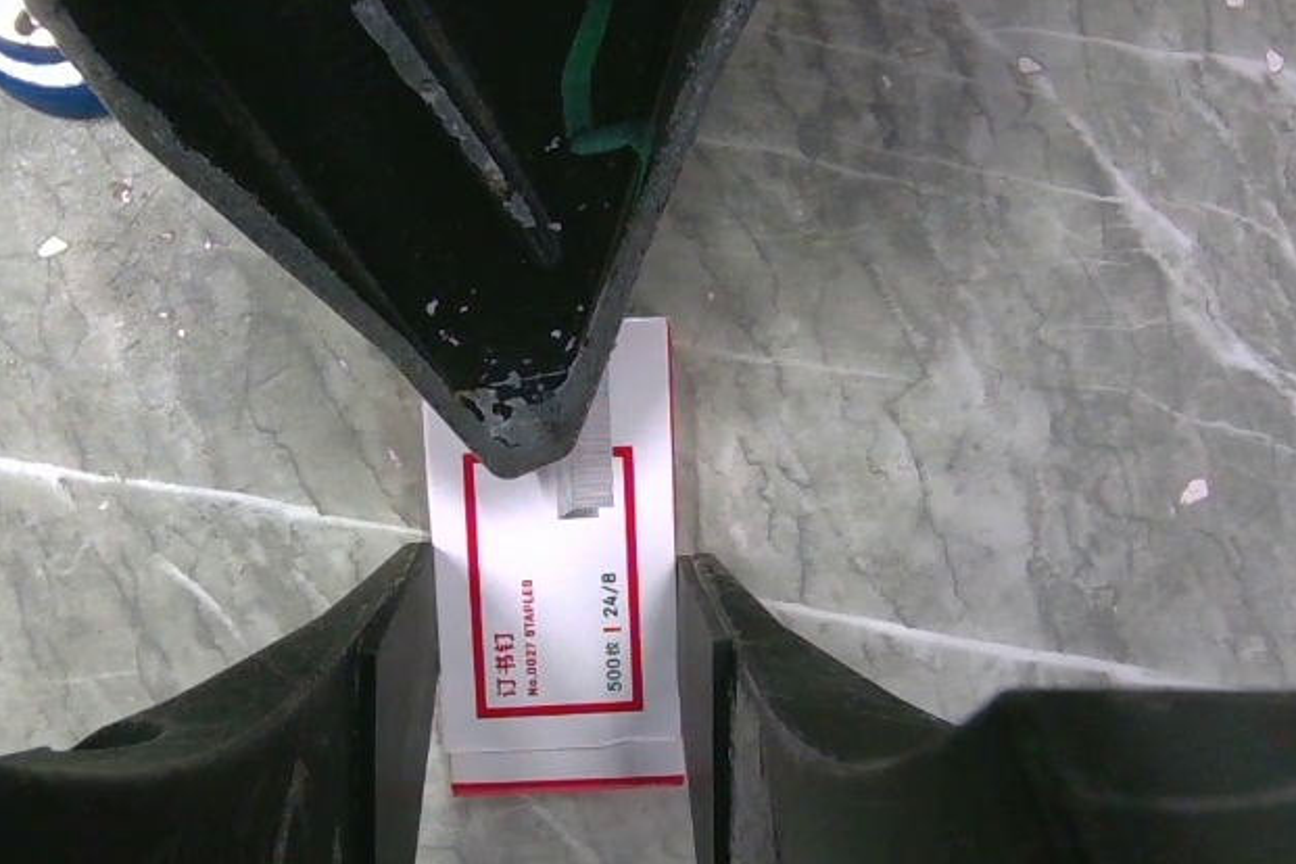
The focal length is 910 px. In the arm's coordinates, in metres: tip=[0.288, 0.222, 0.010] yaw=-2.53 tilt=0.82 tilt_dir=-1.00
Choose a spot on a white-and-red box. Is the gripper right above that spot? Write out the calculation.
White-and-red box: pixel (554, 587)
Spot straight below the gripper: (563, 572)
Offset right in the image ~ -0.001 m
Offset up in the image ~ -0.002 m
Image right, in the arm's axes = (cos(yaw), sin(yaw)) = (cos(-2.53), sin(-2.53)) = (-0.819, -0.574)
Image up, in the arm's axes = (-sin(yaw), cos(yaw)) = (0.574, -0.819)
Move = offset right * image right + offset up * image up = -0.001 * (-0.819, -0.574) + (-0.002) * (0.574, -0.819) = (0.000, 0.002) m
New position = tip + move = (0.288, 0.222) + (0.000, 0.002) = (0.288, 0.224) m
Distance to move = sqrt(0.000**2 + 0.002**2) = 0.002 m
Lined up (within 0.02 m)? 0.002 < 0.02, so yes
